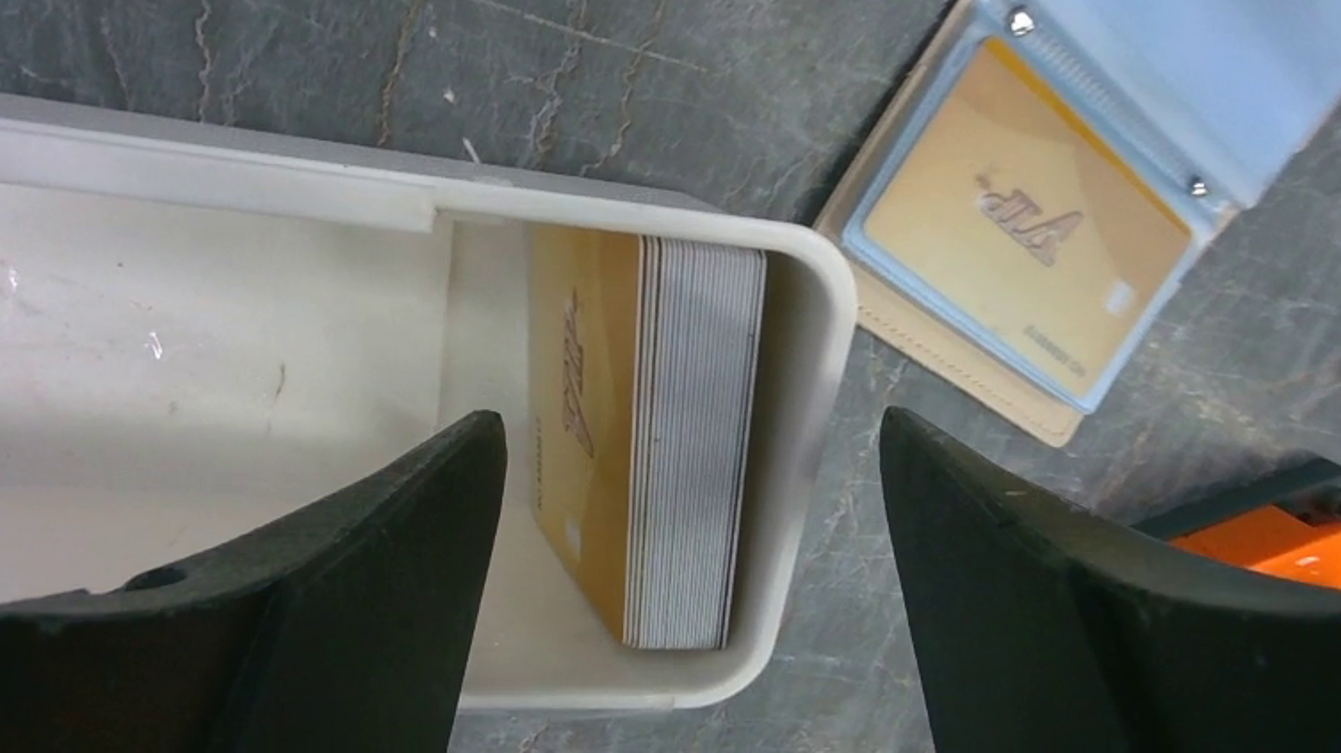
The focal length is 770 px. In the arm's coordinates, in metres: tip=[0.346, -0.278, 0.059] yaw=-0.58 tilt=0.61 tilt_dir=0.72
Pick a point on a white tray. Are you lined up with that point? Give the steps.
White tray: pixel (805, 362)
Where the gripper would land if lowered straight down: (689, 424)
Error right in the picture ≈ 0.018 m
Error up in the picture ≈ 0.016 m
Picture right, in the arm's axes = (cos(yaw), sin(yaw)) = (cos(-0.58), sin(-0.58)) = (0.836, -0.548)
Picture up, in the arm's axes = (-sin(yaw), cos(yaw)) = (0.548, 0.836)
Move = error right * picture right + error up * picture up = 0.018 * (0.836, -0.548) + 0.016 * (0.548, 0.836) = (0.024, 0.004) m
Target = tip + move = (0.346, -0.278) + (0.024, 0.004) = (0.370, -0.274) m
Length of the move = sqrt(0.024^2 + 0.004^2) = 0.024 m
Lined up (within 0.02 m)? 0.024 >= 0.02, so no
